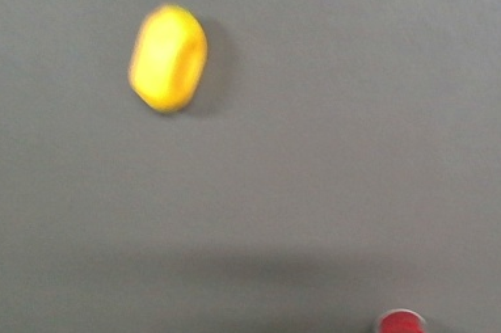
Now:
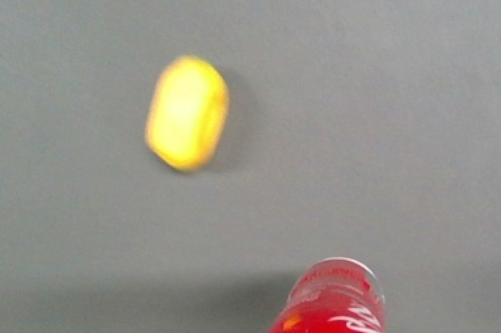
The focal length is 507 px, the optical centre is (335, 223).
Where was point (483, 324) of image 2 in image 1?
[442, 281]
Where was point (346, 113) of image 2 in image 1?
[318, 66]
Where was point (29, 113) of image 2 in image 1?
[29, 51]
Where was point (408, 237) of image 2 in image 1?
[373, 191]
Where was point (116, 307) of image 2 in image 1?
[100, 236]
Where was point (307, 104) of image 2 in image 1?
[281, 55]
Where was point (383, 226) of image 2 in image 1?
[349, 178]
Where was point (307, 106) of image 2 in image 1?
[281, 58]
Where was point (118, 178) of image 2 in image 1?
[106, 117]
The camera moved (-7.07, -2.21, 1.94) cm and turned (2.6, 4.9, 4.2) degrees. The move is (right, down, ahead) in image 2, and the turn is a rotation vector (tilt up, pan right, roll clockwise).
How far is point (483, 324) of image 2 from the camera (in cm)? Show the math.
Same point in image 1: (442, 281)
Lens distortion: small
Without the rotation = (442, 281) rotated by (-2.6, -4.9, -4.2) degrees = (403, 297)
Parallax in x = 403 - 483 = -80 px
Pixels from centre = 403 - 335 = 68 px
Depth = (focal length × move right - pixels from centre × move ahead) / parallax = (507 × (-7.07) - 68 × 1.94) / (-80) = (-3584.49 - 131.92) / (-80) = -3716.41 / (-80) = 46.5 cm
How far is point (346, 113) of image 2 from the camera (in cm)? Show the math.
Same point in image 1: (318, 66)
Lens distortion: small
Without the rotation = (318, 66) rotated by (-2.6, -4.9, -4.2) degrees = (264, 93)
Parallax in x = 264 - 346 = -82 px
Pixels from centre = 264 - 335 = -71 px
Depth = (focal length × move right - pixels from centre × move ahead) / parallax = (507 × (-7.07) - (-71) × 1.94) / (-82) = (-3584.49 - (-137.74)) / (-82) = -3446.75 / (-82) = 42.0 cm
